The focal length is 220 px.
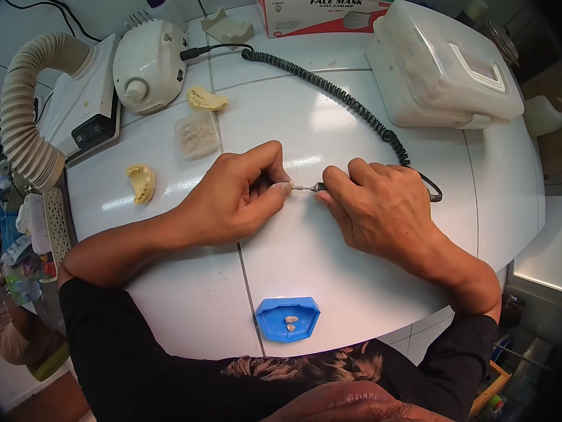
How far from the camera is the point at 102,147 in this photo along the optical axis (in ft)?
0.819

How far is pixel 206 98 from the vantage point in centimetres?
24.7

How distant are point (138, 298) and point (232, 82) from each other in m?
0.366

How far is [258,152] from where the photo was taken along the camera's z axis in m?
0.198

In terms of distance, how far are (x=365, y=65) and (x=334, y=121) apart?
0.116 m

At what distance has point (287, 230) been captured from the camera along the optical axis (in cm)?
26.4

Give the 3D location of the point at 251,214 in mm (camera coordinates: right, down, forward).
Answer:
(-27, 3, 200)

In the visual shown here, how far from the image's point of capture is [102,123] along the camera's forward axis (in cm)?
20.8

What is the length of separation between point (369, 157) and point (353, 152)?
0.023 meters

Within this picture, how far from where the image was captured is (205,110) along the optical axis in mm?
246

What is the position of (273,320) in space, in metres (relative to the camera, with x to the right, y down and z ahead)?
(-0.007, 0.146, 0.262)

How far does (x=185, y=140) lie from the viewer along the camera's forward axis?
0.805ft

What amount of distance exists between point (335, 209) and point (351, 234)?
0.032 m

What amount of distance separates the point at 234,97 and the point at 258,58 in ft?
0.229

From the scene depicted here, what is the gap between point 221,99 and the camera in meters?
0.240

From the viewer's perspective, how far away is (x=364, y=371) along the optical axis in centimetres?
23.2

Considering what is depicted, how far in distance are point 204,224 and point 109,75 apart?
0.278 meters

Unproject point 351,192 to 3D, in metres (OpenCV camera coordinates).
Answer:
(0.068, -0.017, 0.200)
